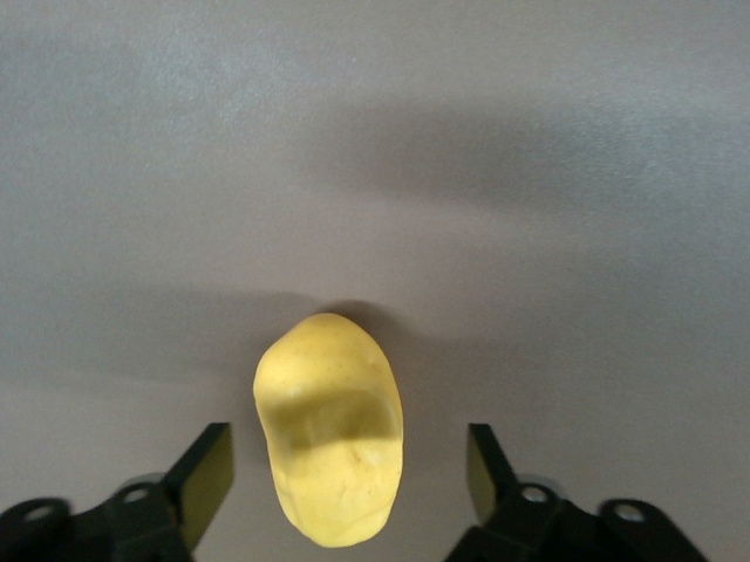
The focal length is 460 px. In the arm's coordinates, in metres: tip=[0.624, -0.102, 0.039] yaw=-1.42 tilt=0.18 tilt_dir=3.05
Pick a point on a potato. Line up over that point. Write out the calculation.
Potato: at (332, 426)
Where the gripper would land: (350, 457)
Offset right in the picture ≈ -0.003 m
Offset up in the picture ≈ 0.020 m
Picture right, in the arm's axes = (cos(yaw), sin(yaw)) = (cos(-1.42), sin(-1.42)) = (0.150, -0.989)
Picture up, in the arm's axes = (-sin(yaw), cos(yaw)) = (0.989, 0.150)
Move = offset right * picture right + offset up * picture up = -0.003 * (0.150, -0.989) + 0.020 * (0.989, 0.150) = (0.019, 0.006) m
New position = tip + move = (0.624, -0.102) + (0.019, 0.006) = (0.643, -0.096) m
Distance to move = sqrt(0.019^2 + 0.006^2) = 0.01992 m
Lined up before moving (within 0.02 m)? 0.01992 < 0.02, so yes
